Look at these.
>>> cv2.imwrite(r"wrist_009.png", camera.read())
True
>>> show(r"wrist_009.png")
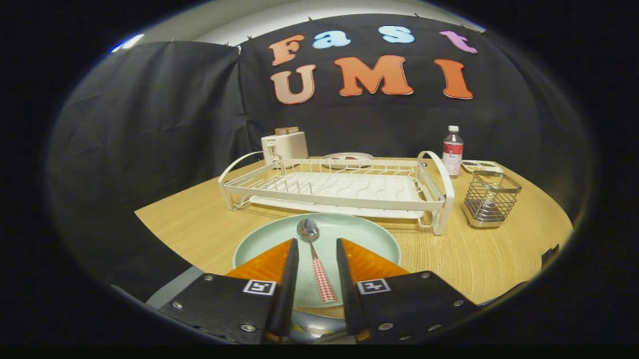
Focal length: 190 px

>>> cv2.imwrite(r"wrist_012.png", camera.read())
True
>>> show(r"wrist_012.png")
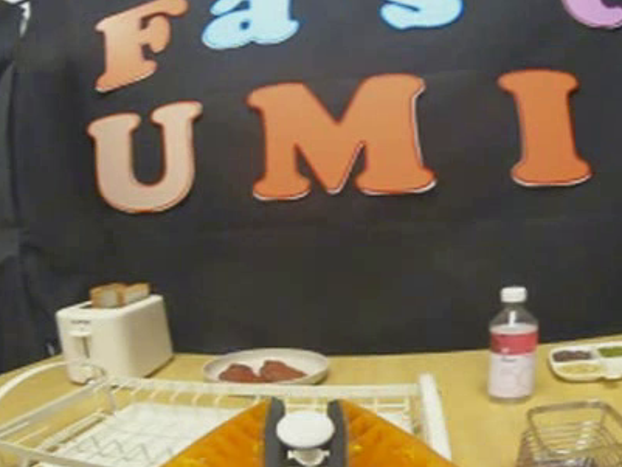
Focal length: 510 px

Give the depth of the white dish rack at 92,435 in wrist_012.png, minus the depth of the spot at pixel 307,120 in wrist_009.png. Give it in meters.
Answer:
-0.426
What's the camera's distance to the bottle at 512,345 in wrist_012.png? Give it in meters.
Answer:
0.575
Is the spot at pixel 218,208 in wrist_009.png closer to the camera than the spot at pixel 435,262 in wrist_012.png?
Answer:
Yes
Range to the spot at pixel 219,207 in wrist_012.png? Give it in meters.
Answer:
1.023
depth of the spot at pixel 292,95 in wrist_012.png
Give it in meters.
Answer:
0.988
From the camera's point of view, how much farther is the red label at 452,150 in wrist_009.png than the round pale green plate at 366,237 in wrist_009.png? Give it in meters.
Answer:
0.180
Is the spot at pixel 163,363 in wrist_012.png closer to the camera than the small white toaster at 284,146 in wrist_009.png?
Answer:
No
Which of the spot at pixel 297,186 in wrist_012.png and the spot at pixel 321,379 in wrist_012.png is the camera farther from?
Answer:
spot at pixel 297,186 in wrist_012.png
